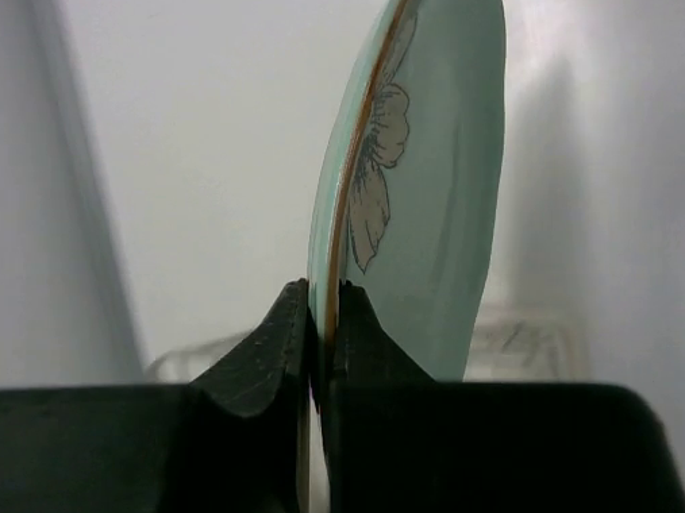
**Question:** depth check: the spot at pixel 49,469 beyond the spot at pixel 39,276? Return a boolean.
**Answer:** false

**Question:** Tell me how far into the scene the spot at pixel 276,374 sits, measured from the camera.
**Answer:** around 8.5 centimeters

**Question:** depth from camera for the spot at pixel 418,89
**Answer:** around 16.5 centimeters

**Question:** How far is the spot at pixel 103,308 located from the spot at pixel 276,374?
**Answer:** around 63.5 centimeters

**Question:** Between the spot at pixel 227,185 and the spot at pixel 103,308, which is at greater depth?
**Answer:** the spot at pixel 103,308

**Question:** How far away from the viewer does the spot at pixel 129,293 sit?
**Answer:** around 64.1 centimeters

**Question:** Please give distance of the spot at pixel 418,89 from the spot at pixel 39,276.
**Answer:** around 55.9 centimeters

